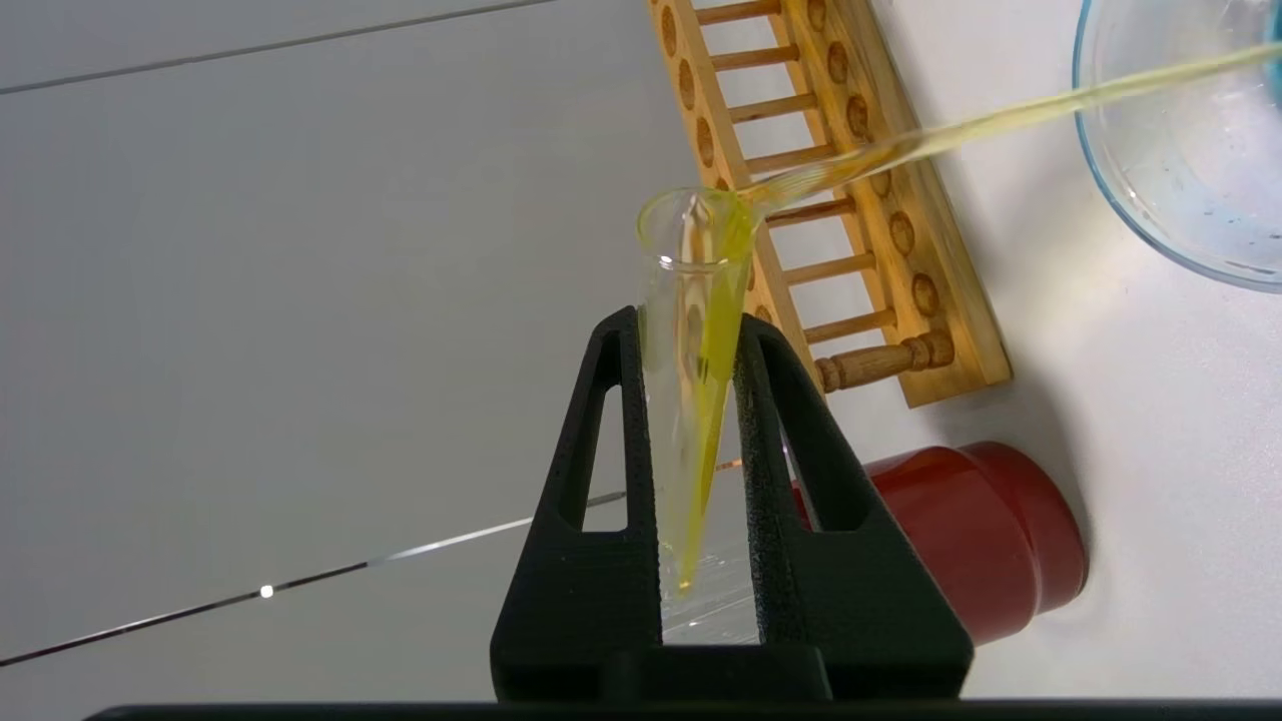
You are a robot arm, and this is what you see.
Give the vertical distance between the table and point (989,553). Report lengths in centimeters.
Around 3.9 cm

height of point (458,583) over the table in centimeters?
Around 27.2 cm

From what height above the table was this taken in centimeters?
Around 17.5 cm

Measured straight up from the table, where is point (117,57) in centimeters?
Around 43.8 cm

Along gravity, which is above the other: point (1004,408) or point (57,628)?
Point (57,628)

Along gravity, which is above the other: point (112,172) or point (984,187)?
Point (112,172)

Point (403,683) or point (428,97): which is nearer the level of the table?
Point (428,97)

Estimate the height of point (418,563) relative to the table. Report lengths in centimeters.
Around 29.5 cm

